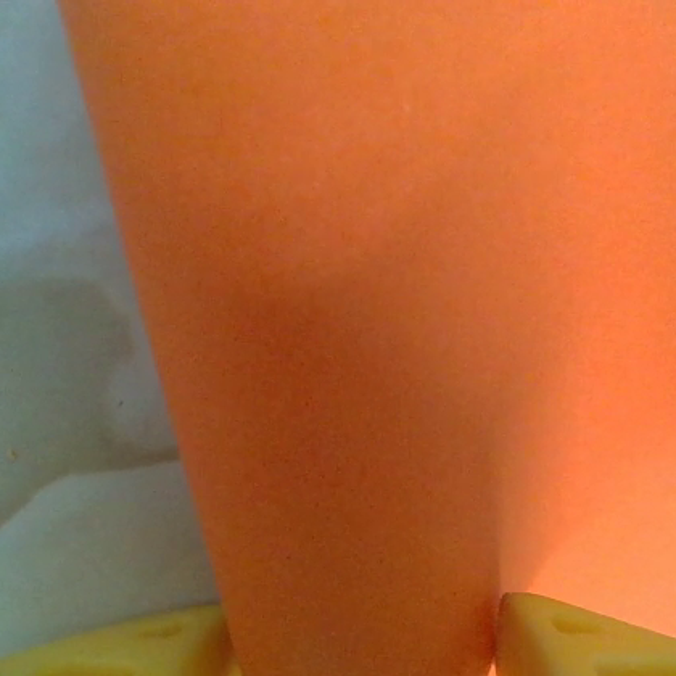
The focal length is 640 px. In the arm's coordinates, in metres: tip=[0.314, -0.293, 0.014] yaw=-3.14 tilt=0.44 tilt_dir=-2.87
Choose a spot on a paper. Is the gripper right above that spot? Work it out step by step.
Paper: at (419, 322)
Spot straight below the gripper: (365, 622)
Error right in the image ≈ 0.006 m
Error up in the image ≈ 0.046 m
Image right, in the arm's axes = (cos(yaw), sin(yaw)) = (cos(-3.14), sin(-3.14)) = (-1.000, -0.002)
Image up, in the arm's axes = (-sin(yaw), cos(yaw)) = (0.002, -1.000)
Move = error right × image right + error up × image up = 0.006 × (-1.000, -0.002) + 0.046 × (0.002, -1.000) = (-0.006, -0.046) m
Target = tip + move = (0.314, -0.293) + (-0.006, -0.046) = (0.308, -0.339) m
Distance to move = √((-0.006)² + (-0.046)²) = 0.046 m
Lined up (within 0.02 m)? 0.046 ≥ 0.02, so no
